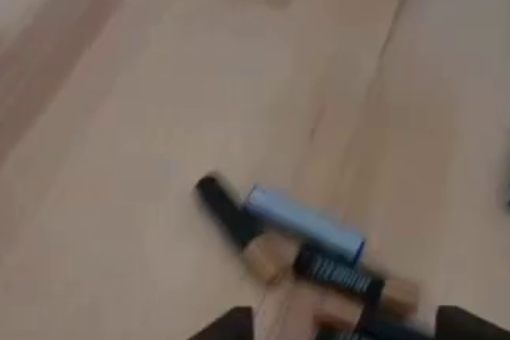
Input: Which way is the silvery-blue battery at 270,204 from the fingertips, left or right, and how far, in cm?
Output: 1.8 centimeters left, approximately.
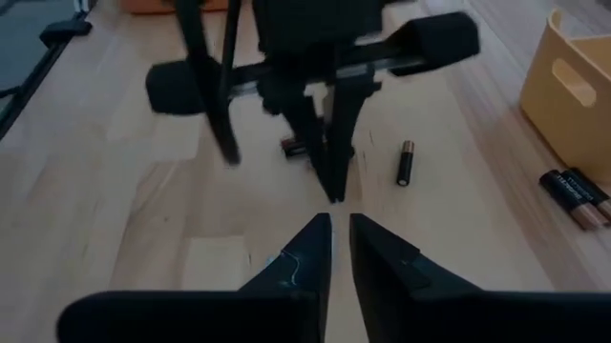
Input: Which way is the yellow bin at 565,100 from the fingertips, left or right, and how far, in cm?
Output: 18.8 centimeters right, approximately.
